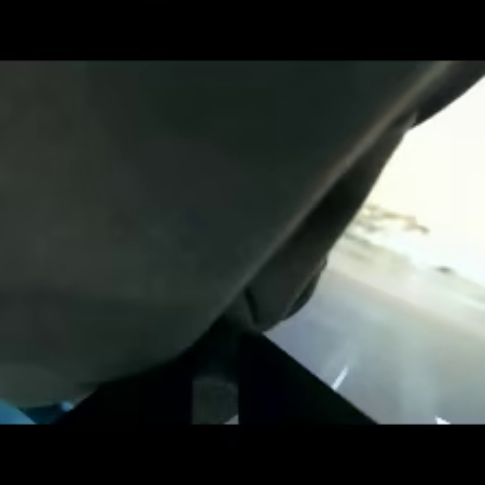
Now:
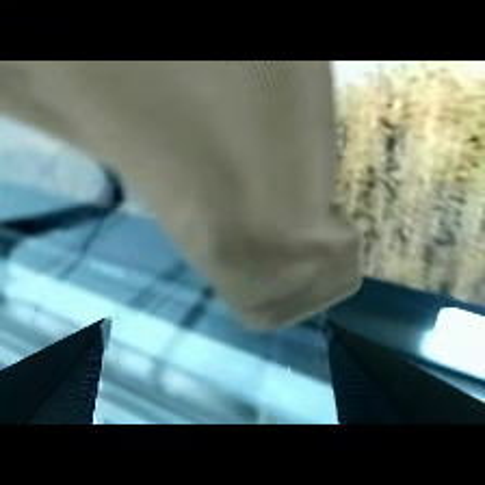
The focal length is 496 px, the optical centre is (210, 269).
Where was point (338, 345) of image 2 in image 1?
on the gripper
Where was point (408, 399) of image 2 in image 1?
on the gripper
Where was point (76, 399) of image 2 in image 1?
on the gripper
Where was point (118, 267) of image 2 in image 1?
out of view
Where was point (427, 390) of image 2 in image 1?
on the gripper
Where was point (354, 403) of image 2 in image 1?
on the gripper
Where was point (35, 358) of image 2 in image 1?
on the gripper
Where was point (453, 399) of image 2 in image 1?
on the gripper
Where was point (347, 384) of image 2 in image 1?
on the gripper
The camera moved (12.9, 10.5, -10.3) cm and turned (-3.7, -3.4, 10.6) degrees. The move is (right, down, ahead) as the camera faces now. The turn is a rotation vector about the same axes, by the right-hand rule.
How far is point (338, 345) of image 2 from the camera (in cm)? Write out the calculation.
In image 1: it moves with the camera, so can't triangulate
Estimated depth ≈ 18.0 cm
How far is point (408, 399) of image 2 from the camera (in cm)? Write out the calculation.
In image 1: it moves with the camera, so can't triangulate
Estimated depth ≈ 14.0 cm
